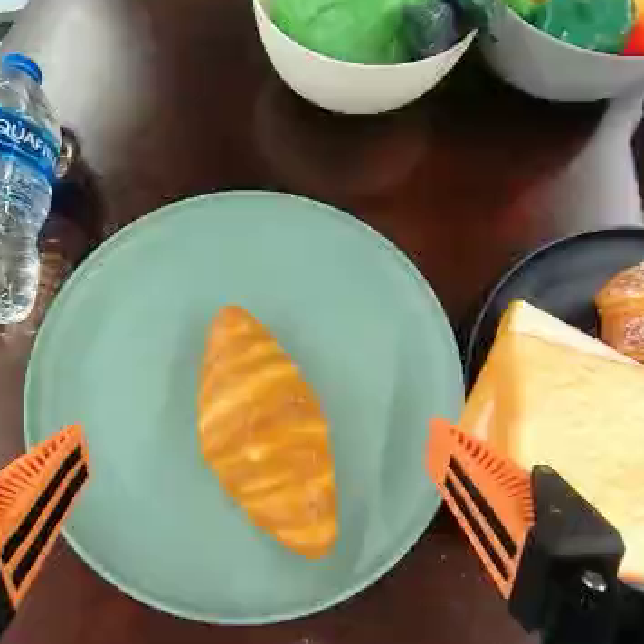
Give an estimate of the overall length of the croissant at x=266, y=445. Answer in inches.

4.9 inches.

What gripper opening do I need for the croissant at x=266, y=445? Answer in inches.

2.5 inches.

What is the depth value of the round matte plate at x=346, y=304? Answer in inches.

11.0 inches.

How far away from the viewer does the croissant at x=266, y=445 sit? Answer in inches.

8.4 inches.

